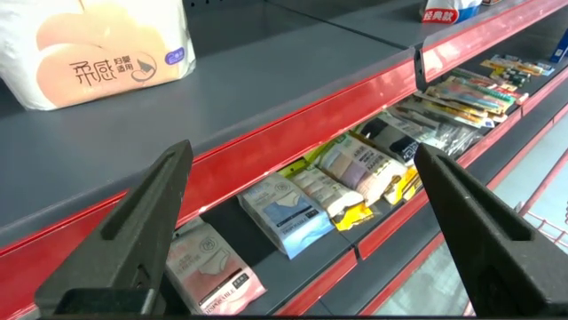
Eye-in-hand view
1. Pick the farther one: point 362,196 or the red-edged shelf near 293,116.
point 362,196
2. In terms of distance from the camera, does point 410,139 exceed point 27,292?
yep
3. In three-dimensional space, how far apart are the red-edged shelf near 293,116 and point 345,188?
47.1 cm
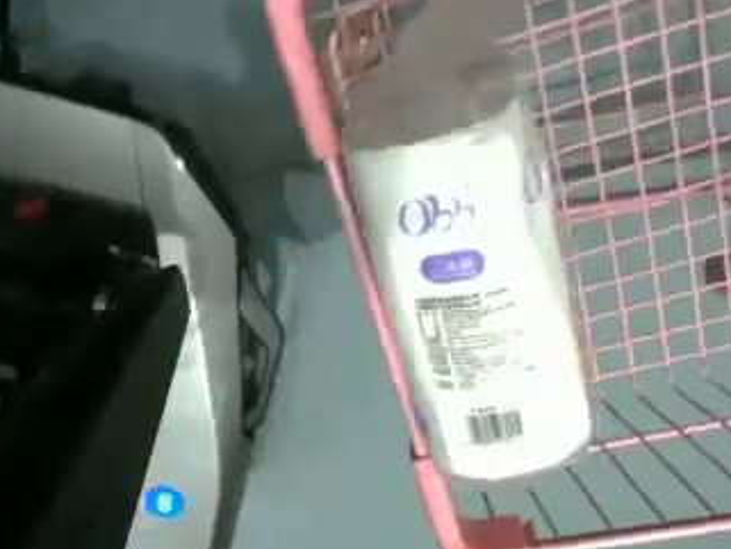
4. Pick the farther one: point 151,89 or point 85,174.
point 151,89
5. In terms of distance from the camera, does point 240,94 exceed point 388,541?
nope
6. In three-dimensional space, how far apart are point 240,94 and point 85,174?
29.5 cm
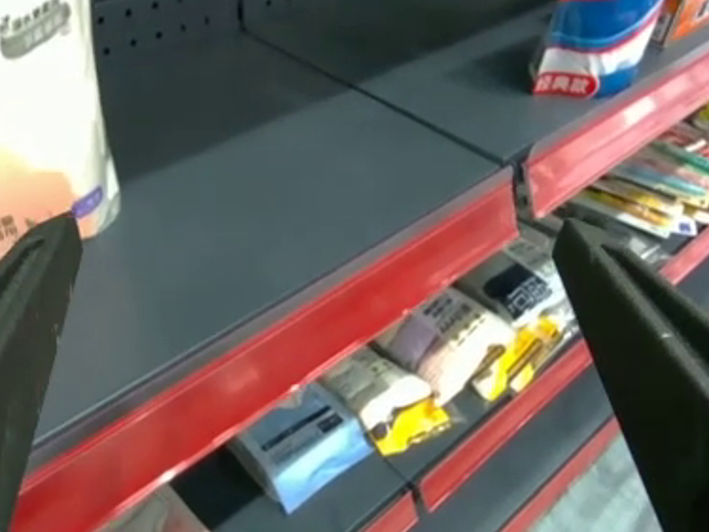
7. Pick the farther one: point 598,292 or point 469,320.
point 469,320
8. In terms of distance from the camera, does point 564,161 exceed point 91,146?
yep
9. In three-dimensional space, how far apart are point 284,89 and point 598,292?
40.8 cm
